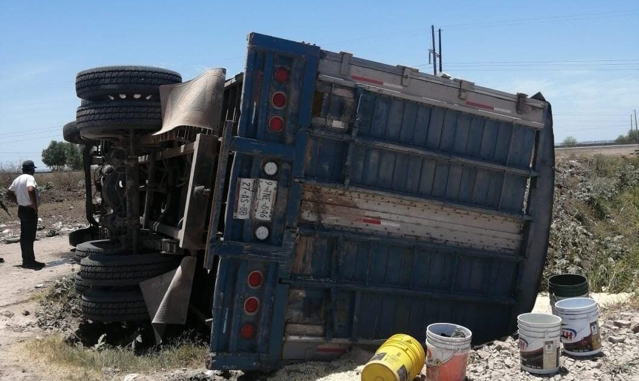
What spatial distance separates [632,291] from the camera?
648 centimetres

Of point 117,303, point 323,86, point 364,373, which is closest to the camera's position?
point 364,373

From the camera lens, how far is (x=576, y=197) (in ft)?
37.9

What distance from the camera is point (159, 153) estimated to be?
21.9 ft

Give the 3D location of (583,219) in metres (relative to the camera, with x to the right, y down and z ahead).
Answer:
(5.05, 0.55, 10.79)

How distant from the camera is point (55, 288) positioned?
7668 mm

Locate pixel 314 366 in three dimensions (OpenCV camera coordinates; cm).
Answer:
(-4, 147, 470)

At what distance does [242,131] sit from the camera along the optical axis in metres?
4.53

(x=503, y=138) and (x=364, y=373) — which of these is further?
(x=503, y=138)

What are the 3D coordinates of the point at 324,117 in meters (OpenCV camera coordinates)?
(0.04, -0.62, 4.75)

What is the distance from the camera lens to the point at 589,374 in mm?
4086

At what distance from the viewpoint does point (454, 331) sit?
4.46 m

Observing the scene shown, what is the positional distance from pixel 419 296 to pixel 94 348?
3.48 m

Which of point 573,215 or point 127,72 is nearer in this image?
point 127,72

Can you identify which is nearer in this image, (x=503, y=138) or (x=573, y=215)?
(x=503, y=138)

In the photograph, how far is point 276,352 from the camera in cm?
472

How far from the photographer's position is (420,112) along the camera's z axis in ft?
16.5

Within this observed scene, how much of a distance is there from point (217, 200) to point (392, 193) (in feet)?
4.95

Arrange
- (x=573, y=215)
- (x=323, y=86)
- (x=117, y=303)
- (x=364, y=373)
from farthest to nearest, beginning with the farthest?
(x=573, y=215) → (x=117, y=303) → (x=323, y=86) → (x=364, y=373)

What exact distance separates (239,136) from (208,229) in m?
0.92

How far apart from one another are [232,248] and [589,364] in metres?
2.86

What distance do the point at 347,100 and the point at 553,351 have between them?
2.53m

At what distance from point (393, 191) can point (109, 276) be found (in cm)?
308
